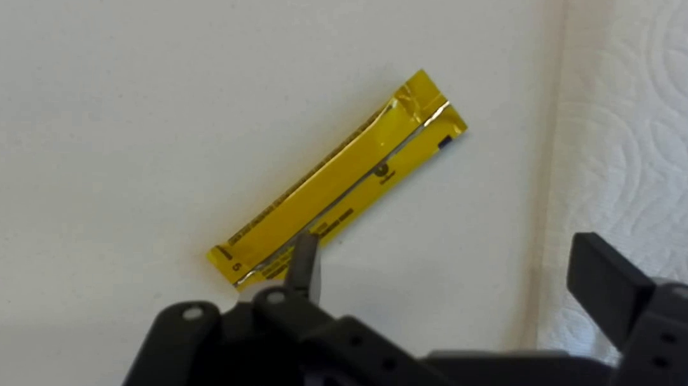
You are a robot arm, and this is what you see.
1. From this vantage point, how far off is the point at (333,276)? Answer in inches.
That's 7.4 inches.
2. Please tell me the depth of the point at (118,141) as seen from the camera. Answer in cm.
I'd say 17.1 centimeters.
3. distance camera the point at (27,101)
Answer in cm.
Somewhere near 16.6 centimeters.
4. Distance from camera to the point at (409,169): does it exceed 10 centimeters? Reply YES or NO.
YES.
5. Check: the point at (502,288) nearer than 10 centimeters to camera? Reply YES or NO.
NO.
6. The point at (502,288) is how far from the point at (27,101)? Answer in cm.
It's about 19.2 centimeters.
